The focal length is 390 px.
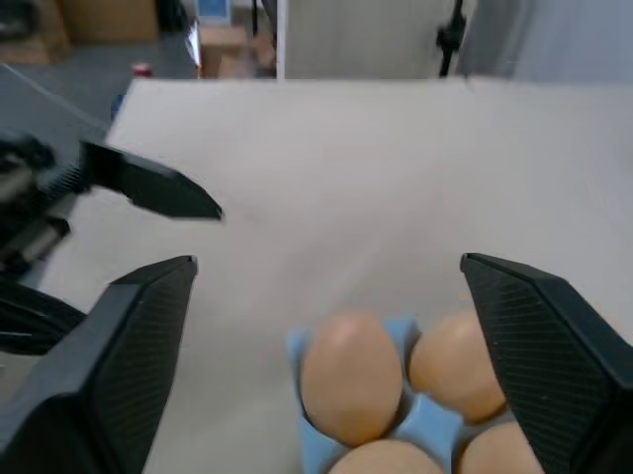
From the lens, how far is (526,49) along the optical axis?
95.9 cm

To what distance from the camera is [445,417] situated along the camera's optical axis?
151 mm

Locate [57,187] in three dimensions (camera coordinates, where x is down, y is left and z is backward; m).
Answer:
(-0.023, 0.118, -0.180)

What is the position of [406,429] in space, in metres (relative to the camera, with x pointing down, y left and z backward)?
(0.077, -0.038, -0.155)

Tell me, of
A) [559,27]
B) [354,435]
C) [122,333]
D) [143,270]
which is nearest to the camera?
[122,333]

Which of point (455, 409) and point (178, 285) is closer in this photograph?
point (178, 285)

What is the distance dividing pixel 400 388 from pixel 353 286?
0.094 metres

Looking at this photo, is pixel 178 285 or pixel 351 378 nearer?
pixel 178 285

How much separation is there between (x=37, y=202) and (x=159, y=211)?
0.053 meters

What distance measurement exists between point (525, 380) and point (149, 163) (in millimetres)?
185

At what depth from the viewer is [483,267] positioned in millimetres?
93

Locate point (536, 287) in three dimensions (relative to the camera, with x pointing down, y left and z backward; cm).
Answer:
(0.9, -4.2, -7.2)

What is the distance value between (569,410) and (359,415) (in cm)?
10.5

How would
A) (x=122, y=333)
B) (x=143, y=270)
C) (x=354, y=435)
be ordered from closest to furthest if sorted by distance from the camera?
(x=122, y=333), (x=143, y=270), (x=354, y=435)

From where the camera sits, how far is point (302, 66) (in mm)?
858

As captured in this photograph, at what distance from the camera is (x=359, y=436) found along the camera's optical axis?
0.515ft

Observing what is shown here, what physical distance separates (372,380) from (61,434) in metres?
0.126

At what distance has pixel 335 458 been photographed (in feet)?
0.510

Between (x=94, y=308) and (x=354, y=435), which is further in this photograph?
(x=354, y=435)

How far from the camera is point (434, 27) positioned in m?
0.828

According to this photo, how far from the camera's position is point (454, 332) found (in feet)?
0.558

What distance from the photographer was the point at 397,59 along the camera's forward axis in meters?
0.862
